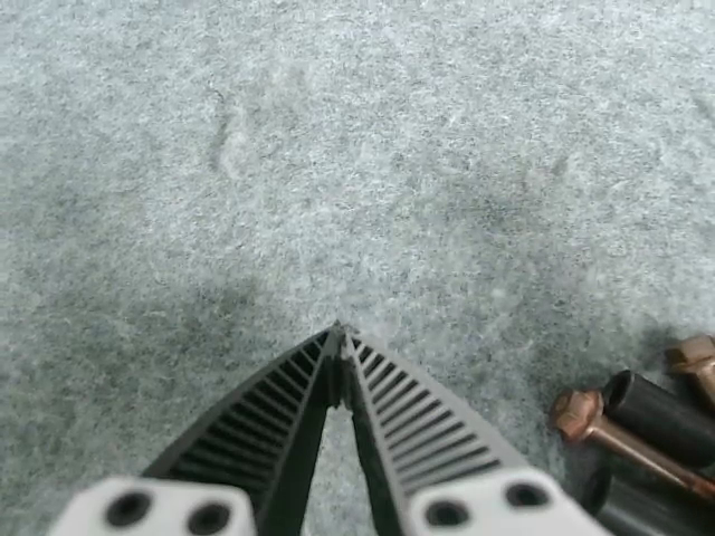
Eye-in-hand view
The depth at point column 284, row 155 is 215 mm.
The distance from the camera to point column 73, row 76 is 230 mm.
Point column 344, row 299 sits 190 mm from the camera.
In the comparison between point column 208, row 245 and point column 50, row 70, the closer to the camera is point column 208, row 245.
Between point column 485, row 169 and point column 284, row 155, the distance is 86 mm.
Point column 91, row 99 lies at a distance from point column 50, row 70 of about 28 mm.
Point column 485, row 169 appears at a camera distance of 214 mm.
In the real scene, point column 344, row 299 and point column 208, row 245 are separated by 58 mm, point to point.
